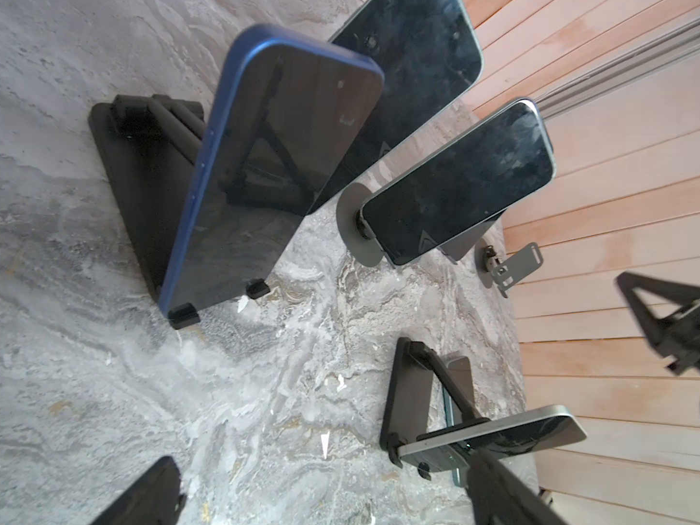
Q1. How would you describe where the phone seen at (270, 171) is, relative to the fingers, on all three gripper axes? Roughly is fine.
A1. left 20 millimetres, then up 67 millimetres, then forward 74 millimetres

